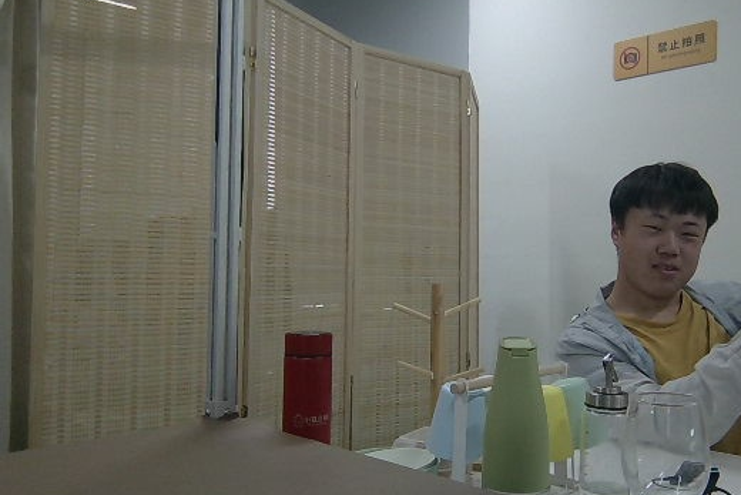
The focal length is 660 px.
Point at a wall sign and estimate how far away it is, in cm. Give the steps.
Pixel: (686, 46)
Edges: (615, 60), (716, 40)
Size in the image = √((716 - 615)² + (60 - 40)²) = 103 px
True size ≈ 37.8 cm
Distance = focal length × true size / size in the image = 660 × 37.8 / 103 = 242.2 cm
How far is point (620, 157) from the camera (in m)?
2.576
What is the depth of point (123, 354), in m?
1.320
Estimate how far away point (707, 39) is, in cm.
238.4
